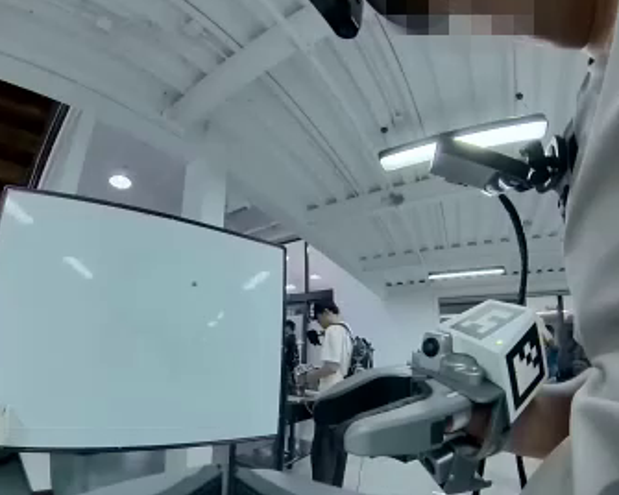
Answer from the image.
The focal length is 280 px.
Is the distance from the camera to point column 409, row 446 smaller than the distance from the camera to point column 392, row 488? Answer yes or no.
Answer:
yes
Please give distance of point column 392, row 488 from point column 206, row 161. (in cm)
Answer:
320.3 centimeters
Compare the depth of point column 407, row 316 and point column 106, row 403; which is closer to the camera?
Answer:
point column 106, row 403
Estimate the true distance between point column 106, row 403 and point column 141, row 438. (in cm)
Answer:
18.2 centimeters
Can you tell how far point column 13, row 348 is from the camera? (in cm)
Answer:
49.7 centimeters
Determine the distance from point column 409, row 446 to point column 407, row 316. (in cm)
Answer:
547.6 centimeters
How far away does point column 206, row 161 sit from the point where this was shot? (in cm)
Answer:
205.2 centimeters
